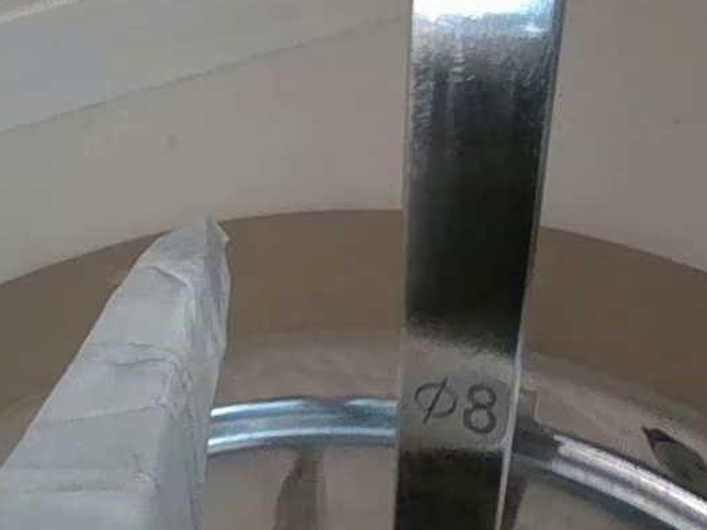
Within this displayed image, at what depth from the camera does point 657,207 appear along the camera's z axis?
0.562ft

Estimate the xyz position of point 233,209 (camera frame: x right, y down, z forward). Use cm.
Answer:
(-2.5, -1.2, 19.0)

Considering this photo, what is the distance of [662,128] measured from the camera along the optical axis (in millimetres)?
181

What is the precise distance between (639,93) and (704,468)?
86mm

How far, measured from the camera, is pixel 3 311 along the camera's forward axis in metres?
0.181

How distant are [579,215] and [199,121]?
0.089m

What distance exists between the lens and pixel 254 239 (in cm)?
17.6

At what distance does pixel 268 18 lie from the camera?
0.679ft

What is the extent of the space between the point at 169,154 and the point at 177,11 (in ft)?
0.107

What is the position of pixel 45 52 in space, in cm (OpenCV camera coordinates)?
(-6.8, -4.8, 20.1)

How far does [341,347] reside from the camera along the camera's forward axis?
15.5 cm

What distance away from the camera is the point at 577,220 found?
0.173 m

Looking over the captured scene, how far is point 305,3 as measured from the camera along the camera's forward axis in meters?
0.207

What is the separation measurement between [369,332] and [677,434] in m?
0.056

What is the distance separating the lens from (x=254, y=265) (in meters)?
0.172

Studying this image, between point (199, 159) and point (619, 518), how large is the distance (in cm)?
11.7

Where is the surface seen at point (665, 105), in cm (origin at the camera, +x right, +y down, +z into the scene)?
(6.7, -3.4, 18.4)

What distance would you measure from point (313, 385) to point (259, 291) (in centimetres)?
2.4
